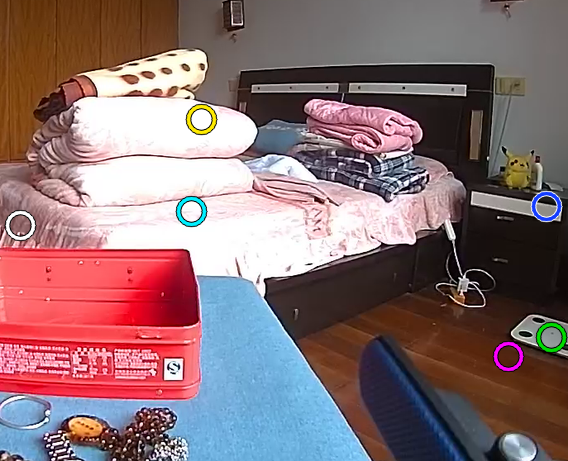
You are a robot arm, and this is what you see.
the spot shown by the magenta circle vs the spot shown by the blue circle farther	The spot shown by the blue circle.
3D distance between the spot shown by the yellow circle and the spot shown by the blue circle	1.49 m.
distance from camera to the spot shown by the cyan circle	1.46 m.
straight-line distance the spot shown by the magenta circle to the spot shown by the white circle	1.74 m.
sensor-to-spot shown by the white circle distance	1.54 m.
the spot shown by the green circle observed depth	1.71 m.
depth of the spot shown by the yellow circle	1.58 m.
